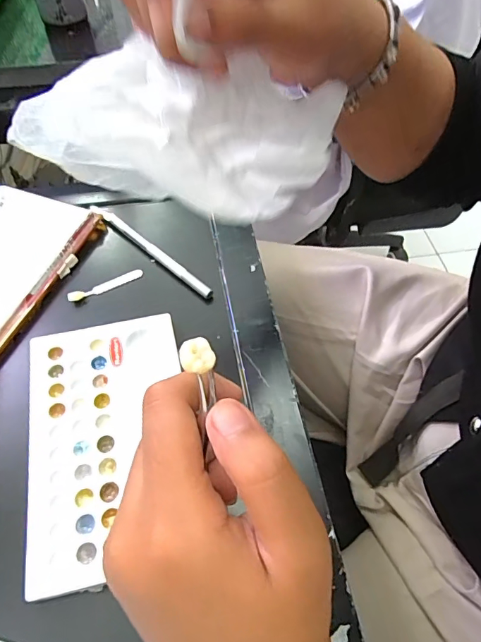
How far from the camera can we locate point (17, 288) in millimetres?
312

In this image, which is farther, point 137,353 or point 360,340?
point 360,340

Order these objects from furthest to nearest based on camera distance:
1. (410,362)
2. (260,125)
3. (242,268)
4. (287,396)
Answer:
(410,362) > (242,268) > (287,396) > (260,125)

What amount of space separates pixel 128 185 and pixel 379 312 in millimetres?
263

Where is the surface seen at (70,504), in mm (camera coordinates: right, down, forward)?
(-91, 98, 235)

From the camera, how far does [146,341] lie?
0.962 feet

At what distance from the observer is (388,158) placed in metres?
0.29

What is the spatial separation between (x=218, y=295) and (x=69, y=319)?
109mm

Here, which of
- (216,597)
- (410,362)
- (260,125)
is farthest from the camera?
(410,362)

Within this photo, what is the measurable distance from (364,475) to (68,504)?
0.30 metres

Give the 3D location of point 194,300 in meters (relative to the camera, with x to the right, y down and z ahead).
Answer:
(-0.035, -0.016, 0.331)

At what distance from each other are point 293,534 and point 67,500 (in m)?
0.16

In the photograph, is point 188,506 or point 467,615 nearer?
point 188,506

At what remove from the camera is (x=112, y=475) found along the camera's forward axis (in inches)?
9.61

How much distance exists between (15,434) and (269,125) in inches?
9.15

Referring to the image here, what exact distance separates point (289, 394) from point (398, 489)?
0.20 metres

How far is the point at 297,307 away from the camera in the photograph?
425mm

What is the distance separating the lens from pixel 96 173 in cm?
24.4

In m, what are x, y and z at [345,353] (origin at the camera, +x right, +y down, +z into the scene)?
(0.100, 0.031, 0.419)

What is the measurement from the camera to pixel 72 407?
0.27 m

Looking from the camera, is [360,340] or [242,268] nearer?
[242,268]

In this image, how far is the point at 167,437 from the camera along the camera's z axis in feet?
0.45

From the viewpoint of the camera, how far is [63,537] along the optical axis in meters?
0.23
